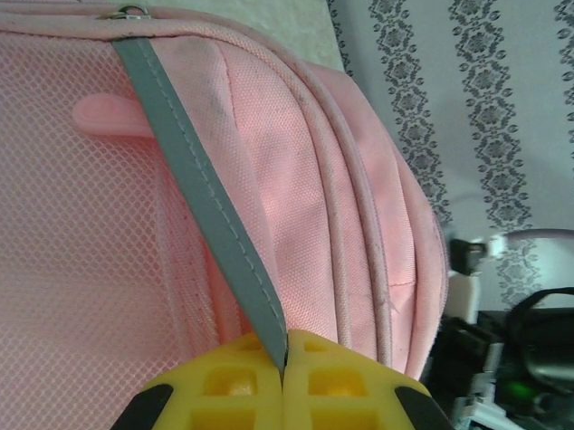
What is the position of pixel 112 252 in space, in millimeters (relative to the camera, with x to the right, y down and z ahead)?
(-60, 13, 122)

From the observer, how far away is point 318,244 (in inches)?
5.71

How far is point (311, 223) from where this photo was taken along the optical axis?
5.73 inches

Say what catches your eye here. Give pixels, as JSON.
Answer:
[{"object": "grey strap", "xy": [201, 188]}]

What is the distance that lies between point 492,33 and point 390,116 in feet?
0.69

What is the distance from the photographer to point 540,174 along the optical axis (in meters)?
0.59

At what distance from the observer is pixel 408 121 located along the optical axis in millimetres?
698

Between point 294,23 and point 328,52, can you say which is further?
point 328,52

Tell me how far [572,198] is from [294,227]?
63.3cm

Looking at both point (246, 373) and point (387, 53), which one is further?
point (387, 53)

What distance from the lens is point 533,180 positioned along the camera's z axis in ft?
1.97

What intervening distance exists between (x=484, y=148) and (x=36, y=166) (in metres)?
0.68

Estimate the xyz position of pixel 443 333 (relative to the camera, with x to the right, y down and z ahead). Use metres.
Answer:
(0.110, 0.084, 0.251)

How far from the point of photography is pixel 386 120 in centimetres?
72.6

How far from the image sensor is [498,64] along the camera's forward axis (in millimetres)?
575

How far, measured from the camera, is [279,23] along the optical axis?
541 millimetres

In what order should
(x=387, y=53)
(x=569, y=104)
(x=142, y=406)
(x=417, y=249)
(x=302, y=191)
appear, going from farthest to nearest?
(x=387, y=53)
(x=569, y=104)
(x=417, y=249)
(x=302, y=191)
(x=142, y=406)

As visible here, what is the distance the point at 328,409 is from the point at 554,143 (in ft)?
2.21
